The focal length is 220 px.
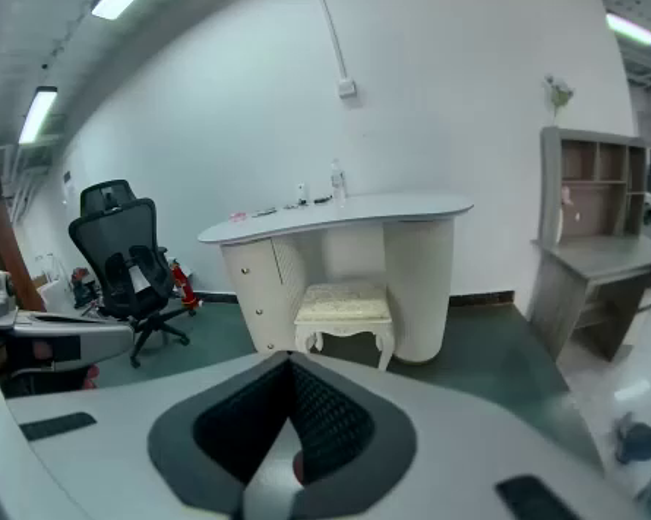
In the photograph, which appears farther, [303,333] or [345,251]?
[345,251]

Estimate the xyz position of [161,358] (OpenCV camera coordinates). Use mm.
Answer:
(-1065, 687, 1169)

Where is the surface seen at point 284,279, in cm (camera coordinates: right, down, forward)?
(-17.4, 8.6, 93.7)

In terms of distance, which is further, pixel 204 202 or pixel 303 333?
pixel 204 202

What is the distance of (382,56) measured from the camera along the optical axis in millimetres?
842

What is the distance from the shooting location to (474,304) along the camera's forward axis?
1.258 metres

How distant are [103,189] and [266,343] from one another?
1.212 m

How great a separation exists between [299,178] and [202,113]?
2.662 feet

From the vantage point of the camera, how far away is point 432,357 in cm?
97.2

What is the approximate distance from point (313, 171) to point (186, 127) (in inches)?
38.41

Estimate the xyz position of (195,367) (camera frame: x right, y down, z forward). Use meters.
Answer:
(-0.749, 0.657, 1.105)

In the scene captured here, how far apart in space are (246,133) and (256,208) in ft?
1.507

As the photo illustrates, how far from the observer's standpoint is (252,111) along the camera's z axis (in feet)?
3.497

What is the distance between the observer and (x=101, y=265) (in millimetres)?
857

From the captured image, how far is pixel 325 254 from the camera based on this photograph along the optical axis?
1.331 m

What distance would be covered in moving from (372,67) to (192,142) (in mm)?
1203

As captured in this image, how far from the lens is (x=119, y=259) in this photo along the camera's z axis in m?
0.915

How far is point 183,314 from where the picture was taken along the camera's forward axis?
1.665 meters

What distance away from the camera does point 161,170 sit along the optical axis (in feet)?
4.393

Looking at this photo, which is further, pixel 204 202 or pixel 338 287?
pixel 204 202

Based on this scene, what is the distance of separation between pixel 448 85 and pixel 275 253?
1.142m
